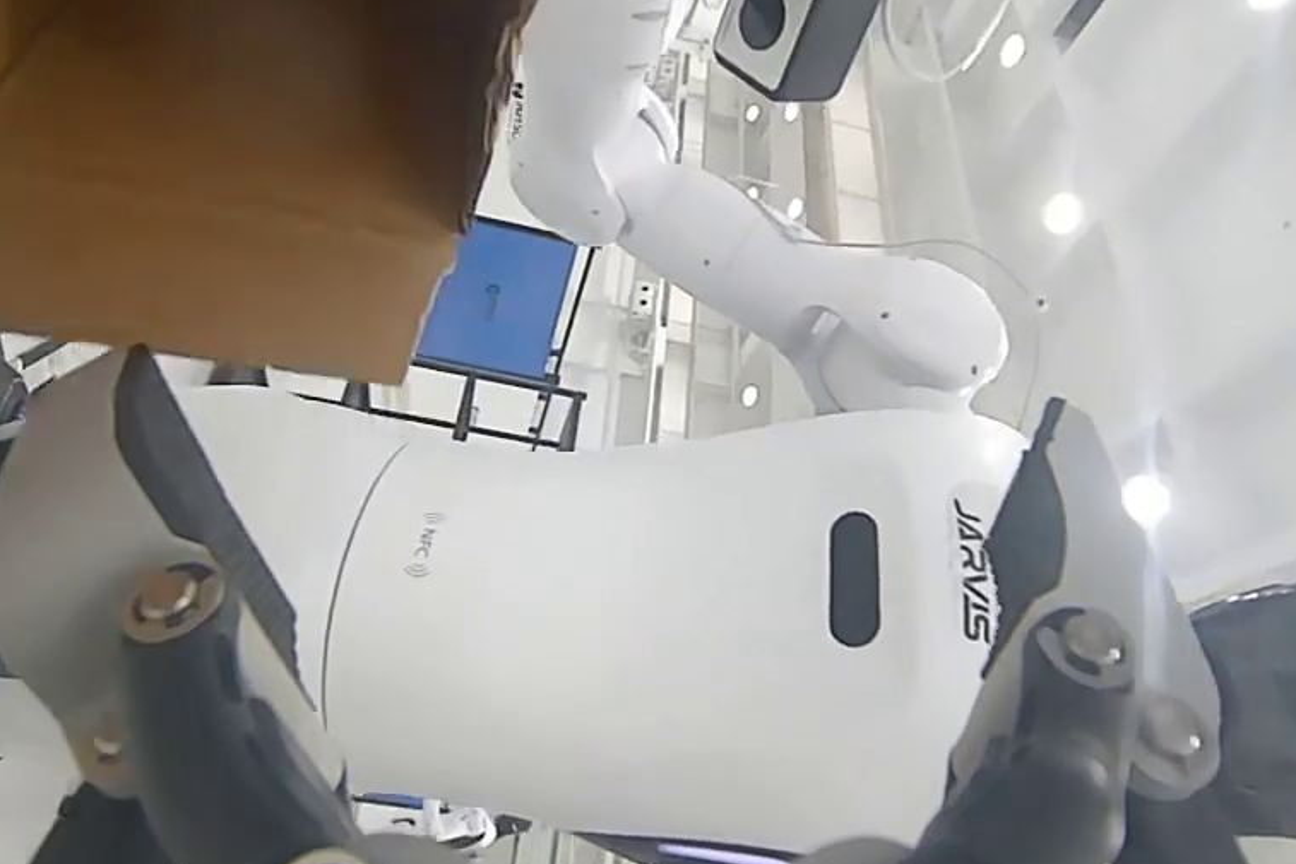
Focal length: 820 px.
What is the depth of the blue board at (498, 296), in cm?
451.6
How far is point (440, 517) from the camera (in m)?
0.451
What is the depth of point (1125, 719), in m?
0.073
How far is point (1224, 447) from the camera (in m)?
4.222
